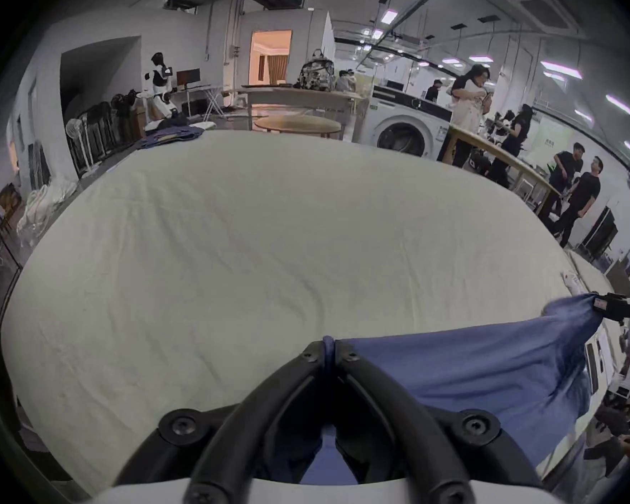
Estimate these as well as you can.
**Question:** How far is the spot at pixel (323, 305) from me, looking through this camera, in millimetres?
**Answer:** About 257 millimetres.

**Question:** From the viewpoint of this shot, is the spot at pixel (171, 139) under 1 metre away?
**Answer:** yes

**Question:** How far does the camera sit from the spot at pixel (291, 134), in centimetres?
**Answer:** The camera is 77.1 centimetres from the spot at pixel (291, 134).

